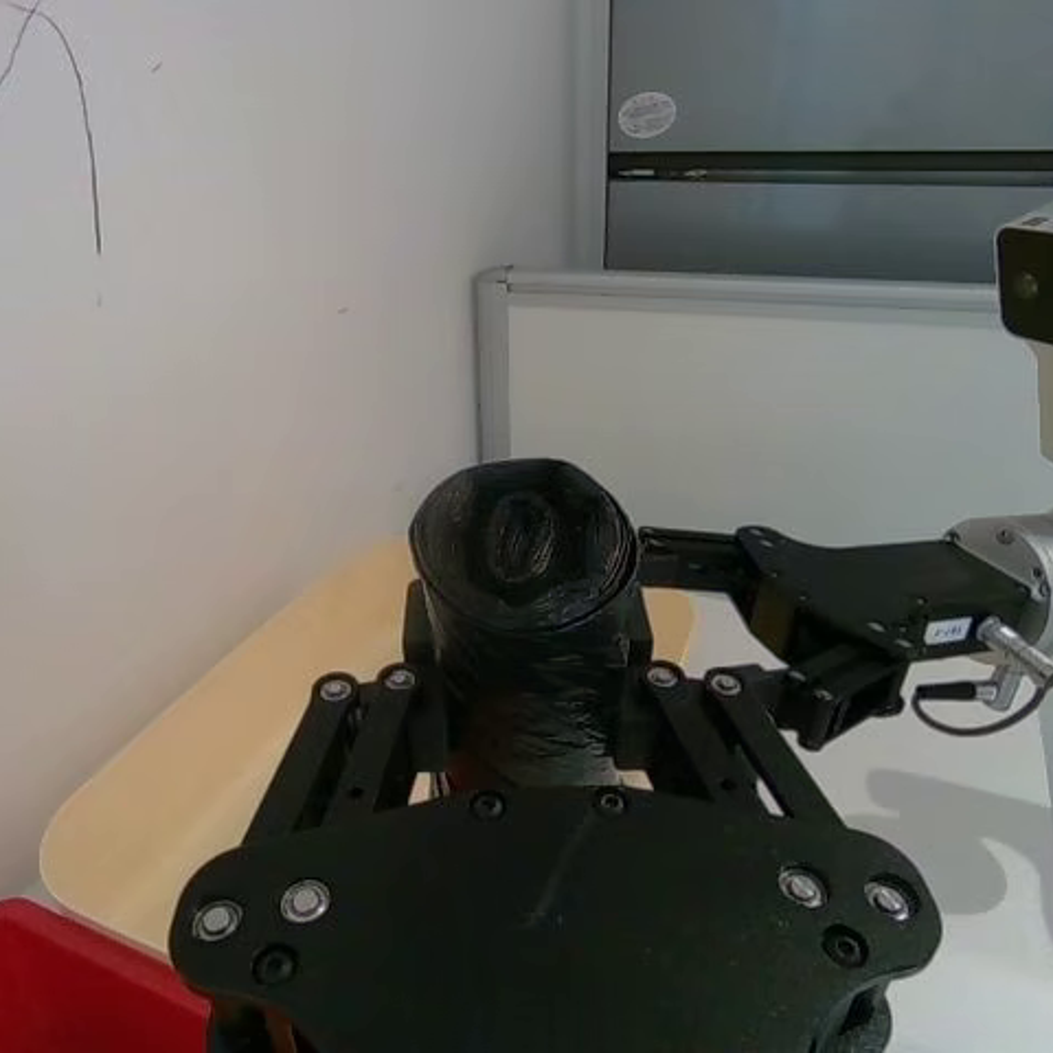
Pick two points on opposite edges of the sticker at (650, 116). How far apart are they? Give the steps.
True span ≈ 6.2 cm
Endpoints: (619, 116), (676, 116)
Span in pixels = 676 − 619 = 57 px
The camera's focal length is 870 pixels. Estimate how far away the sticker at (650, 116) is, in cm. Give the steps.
Distance from the camera = focal length × true span ÷ span in pixels = 870 × 6.2 ÷ 57 = 94.6 cm
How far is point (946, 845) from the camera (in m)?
0.47
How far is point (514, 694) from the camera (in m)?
0.15
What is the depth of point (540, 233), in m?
0.94
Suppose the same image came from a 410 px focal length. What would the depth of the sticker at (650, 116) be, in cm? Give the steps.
Distance from the camera = focal length × true span ÷ span in pixels = 410 × 6.2 ÷ 57 = 44.6 cm
